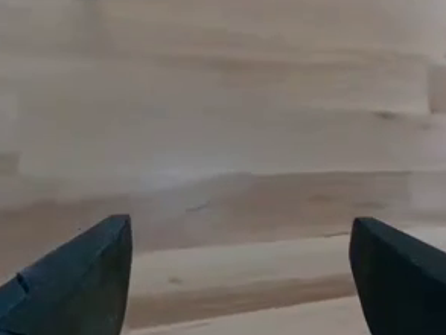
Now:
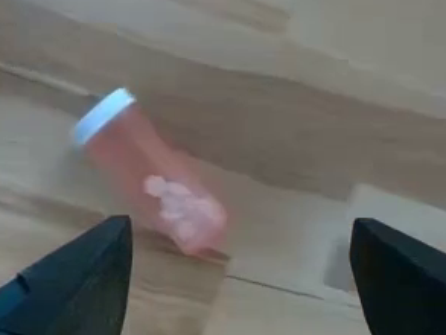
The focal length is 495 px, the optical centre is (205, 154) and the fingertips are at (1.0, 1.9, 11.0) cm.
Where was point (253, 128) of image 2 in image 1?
[18, 249]
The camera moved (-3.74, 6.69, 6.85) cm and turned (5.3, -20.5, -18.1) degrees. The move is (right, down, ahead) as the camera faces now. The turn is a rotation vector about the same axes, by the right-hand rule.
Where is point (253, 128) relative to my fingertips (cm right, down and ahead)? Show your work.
Same point in image 1: (18, 249)
Lens distortion: small
Corrected for the turn = (18, 249) rotated by (-5.3, 20.5, 18.1) degrees = (174, 255)
Disparity in y = 255 − 128 = 127 px
Pixels from centre = 255 − 154 = 101 px
Depth = (focal length × move down − pixels from centre × move ahead) / disparity = (495 × 6.69 − 101 × 6.85) / 127 = (3311.55 − 691.85) / 127 = 2619.7 / 127 = 20.6 cm
Right of the camera = (x − centre x) × depth / focal length = (253 − 205) × 20.6 / 495 = 2.0 cm
Down from the camera = (y − centre y) × depth / focal length = (128 − 154) × 20.6 / 495 = -1.1 cm
From the fingertips = (right, down, depth) − fingertips = (2.0, -1.1, 20.6) − (1.0, 1.9, 11.0) = (1.0, -3.0, 9.6) cm
Is that point where the fingertips would close? no
